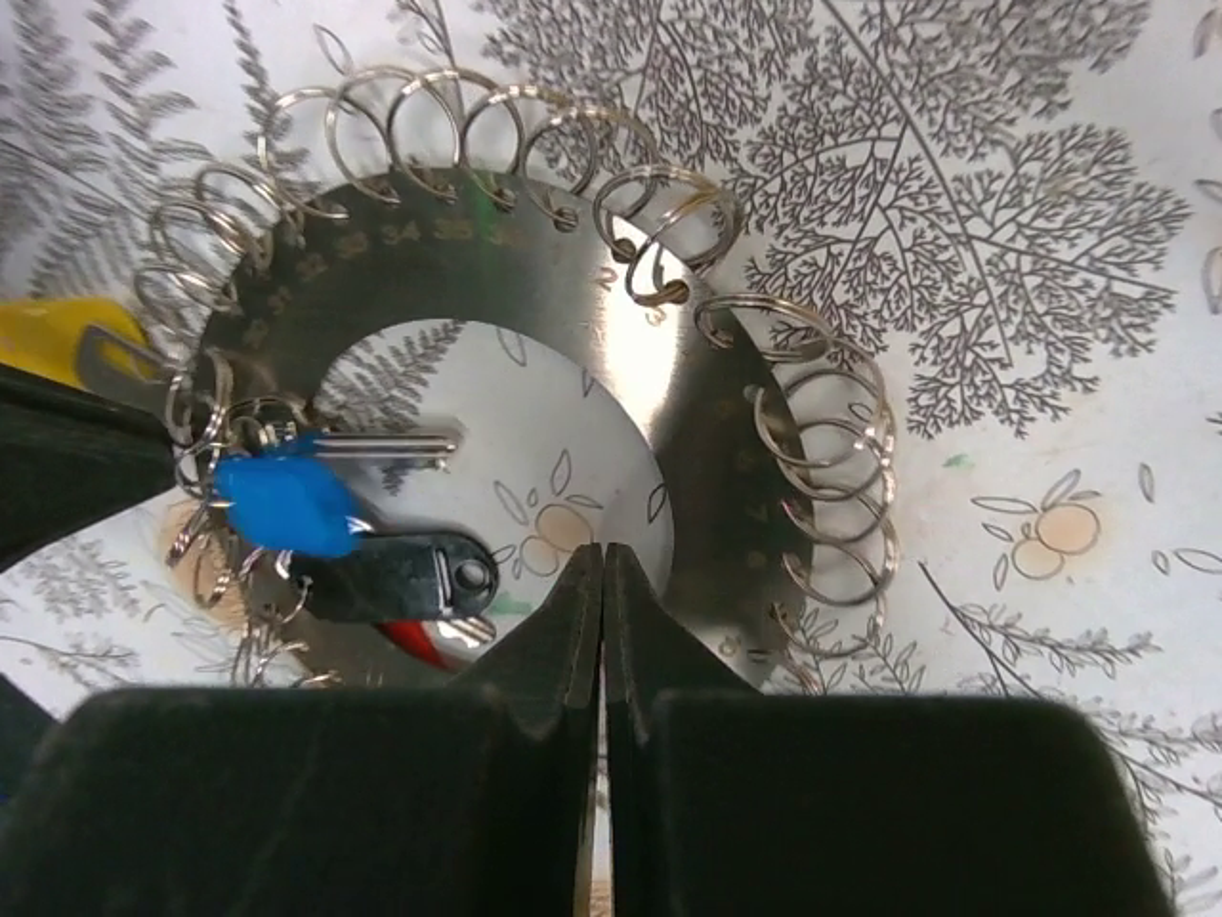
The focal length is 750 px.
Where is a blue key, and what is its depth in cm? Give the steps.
Pixel: (291, 505)
Edge pixels: (231, 506), (356, 506)
Span in pixels = 356 - 231 = 125 px
Real span ≈ 2.8 cm
Distance = focal length × real span / span in pixels = 750 × 2.8 / 125 = 16.8 cm
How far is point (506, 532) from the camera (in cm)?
16.4
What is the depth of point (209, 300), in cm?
16.1
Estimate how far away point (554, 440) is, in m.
0.15
